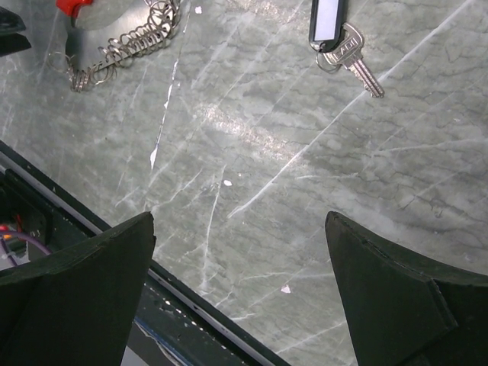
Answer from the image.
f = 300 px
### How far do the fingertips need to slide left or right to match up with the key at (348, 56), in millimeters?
69 millimeters right

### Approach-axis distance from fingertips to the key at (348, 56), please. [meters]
0.107 meters

